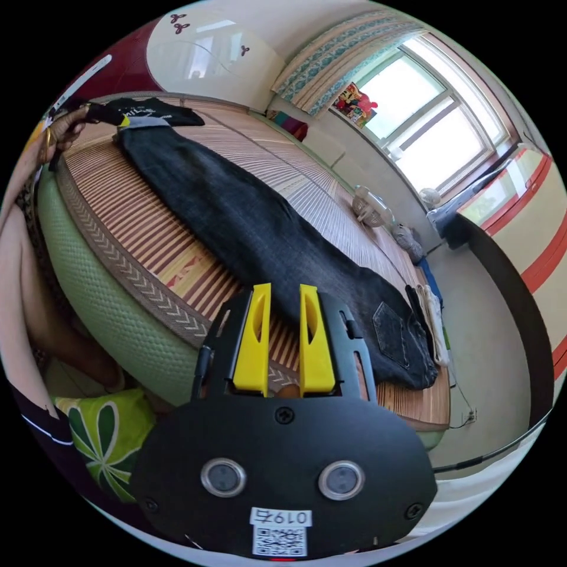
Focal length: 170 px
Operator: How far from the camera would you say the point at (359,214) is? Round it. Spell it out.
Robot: one hundred fifteen centimetres
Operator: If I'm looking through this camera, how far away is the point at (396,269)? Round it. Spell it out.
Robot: one hundred four centimetres
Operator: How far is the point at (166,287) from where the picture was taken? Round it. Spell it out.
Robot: twenty-two centimetres
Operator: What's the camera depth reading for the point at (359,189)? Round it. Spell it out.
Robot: one hundred four centimetres
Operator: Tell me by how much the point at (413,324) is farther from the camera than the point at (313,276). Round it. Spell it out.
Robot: twenty centimetres
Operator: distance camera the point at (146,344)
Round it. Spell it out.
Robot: nineteen centimetres
